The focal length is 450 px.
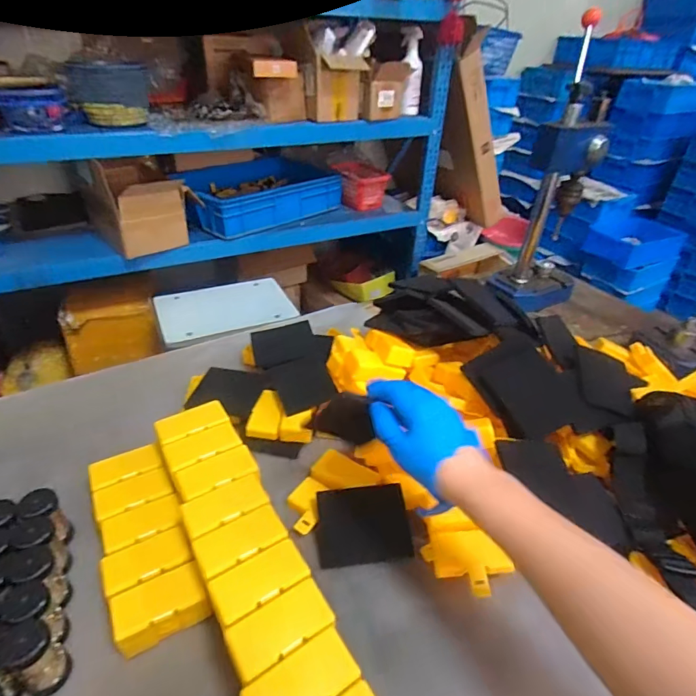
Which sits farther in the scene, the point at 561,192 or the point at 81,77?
the point at 81,77

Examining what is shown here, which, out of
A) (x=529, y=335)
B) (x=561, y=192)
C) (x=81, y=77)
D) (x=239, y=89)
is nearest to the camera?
(x=529, y=335)

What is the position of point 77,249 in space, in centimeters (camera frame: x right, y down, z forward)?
(-71.3, -26.1, 119.0)

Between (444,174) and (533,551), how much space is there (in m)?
1.540

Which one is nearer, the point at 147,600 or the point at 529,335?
the point at 147,600

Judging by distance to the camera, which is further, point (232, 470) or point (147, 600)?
point (232, 470)

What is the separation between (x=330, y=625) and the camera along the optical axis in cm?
36.5

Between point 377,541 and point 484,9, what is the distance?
191.1cm

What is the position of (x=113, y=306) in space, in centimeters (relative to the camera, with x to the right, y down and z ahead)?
(-69.7, -12.2, 134.3)

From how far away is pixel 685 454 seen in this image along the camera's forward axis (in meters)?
0.513

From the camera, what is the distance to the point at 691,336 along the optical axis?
0.782 m

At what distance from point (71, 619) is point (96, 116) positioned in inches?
42.61

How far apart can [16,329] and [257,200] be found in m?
0.956

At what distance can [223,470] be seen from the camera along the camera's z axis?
0.483 metres

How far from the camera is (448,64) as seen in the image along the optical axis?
1289mm

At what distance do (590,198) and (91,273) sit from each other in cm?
188.7

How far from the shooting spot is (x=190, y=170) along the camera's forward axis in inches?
58.53

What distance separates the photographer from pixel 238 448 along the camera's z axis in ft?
1.664

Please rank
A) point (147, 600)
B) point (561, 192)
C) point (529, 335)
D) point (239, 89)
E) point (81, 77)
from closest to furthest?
1. point (147, 600)
2. point (529, 335)
3. point (561, 192)
4. point (81, 77)
5. point (239, 89)

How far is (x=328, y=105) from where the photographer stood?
122.2cm

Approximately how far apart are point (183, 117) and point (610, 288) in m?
1.737

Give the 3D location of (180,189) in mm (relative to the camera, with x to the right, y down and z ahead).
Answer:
(-437, -414, 1177)

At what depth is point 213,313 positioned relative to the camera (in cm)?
118.1
